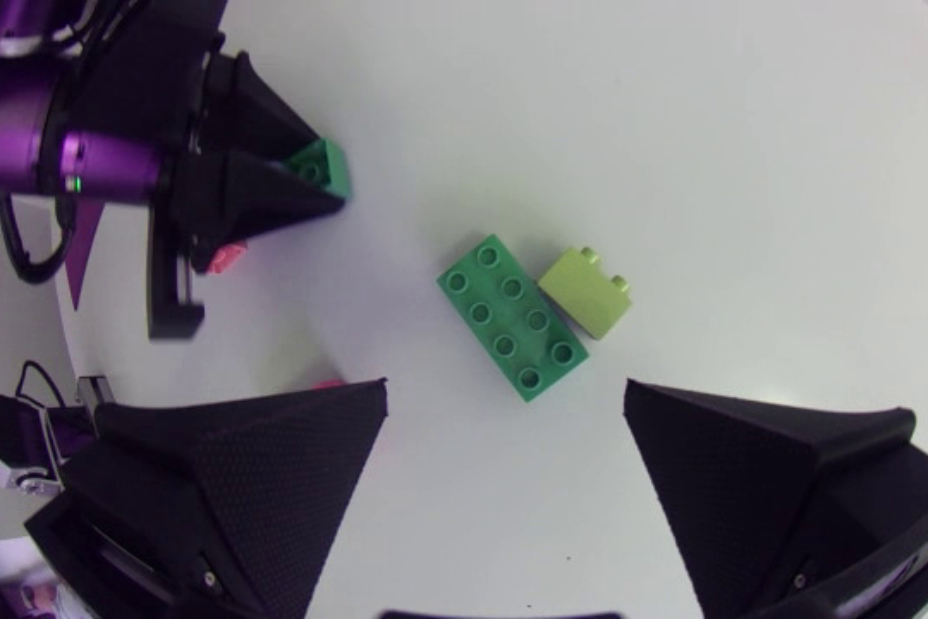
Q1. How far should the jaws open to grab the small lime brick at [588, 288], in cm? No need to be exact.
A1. 2 cm.

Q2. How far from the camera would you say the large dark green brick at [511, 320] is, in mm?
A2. 153 mm.

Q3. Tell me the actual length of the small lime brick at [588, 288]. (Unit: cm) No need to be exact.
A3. 3 cm.

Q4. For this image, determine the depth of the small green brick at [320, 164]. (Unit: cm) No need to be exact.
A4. 18 cm.

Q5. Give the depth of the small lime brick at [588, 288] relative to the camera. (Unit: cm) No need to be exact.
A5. 14 cm.

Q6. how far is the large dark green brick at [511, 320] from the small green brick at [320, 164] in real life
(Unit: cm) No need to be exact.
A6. 13 cm.

